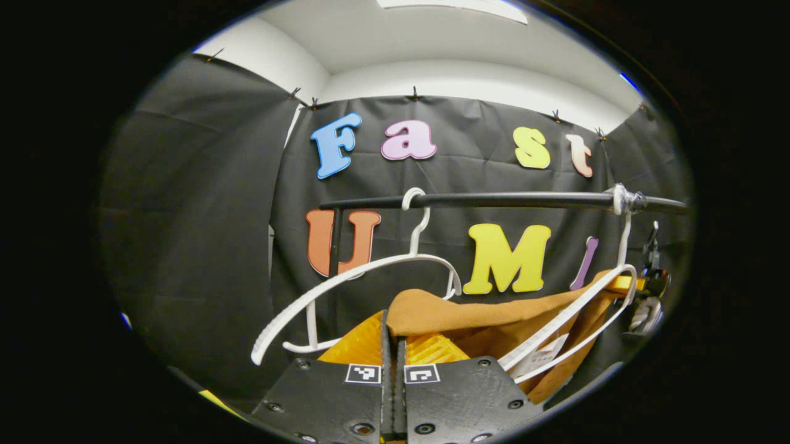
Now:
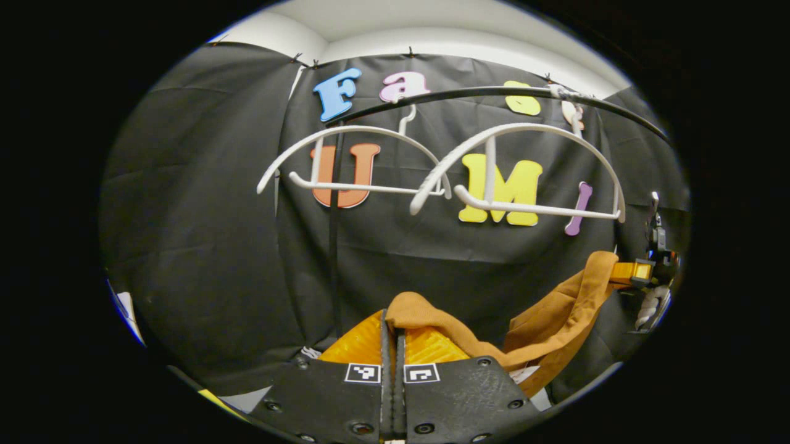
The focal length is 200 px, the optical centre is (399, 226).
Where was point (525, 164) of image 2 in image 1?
[534, 230]
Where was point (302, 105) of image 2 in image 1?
[298, 156]
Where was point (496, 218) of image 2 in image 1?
[501, 288]
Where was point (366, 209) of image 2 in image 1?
[367, 283]
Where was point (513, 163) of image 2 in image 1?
[522, 229]
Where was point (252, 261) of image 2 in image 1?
[247, 319]
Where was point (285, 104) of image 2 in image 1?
[280, 152]
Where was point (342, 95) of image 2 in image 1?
[340, 147]
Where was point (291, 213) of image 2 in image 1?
[286, 277]
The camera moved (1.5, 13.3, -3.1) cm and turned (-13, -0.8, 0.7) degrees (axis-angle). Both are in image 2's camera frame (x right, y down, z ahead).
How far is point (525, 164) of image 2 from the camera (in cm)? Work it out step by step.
Match in image 1: (534, 230)
Lens distortion: too large to triangulate
Estimated depth ~ 59.9 cm
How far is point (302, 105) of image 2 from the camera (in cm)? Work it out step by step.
Match in image 1: (298, 156)
Lens distortion: too large to triangulate
Estimated depth ~ 68.1 cm
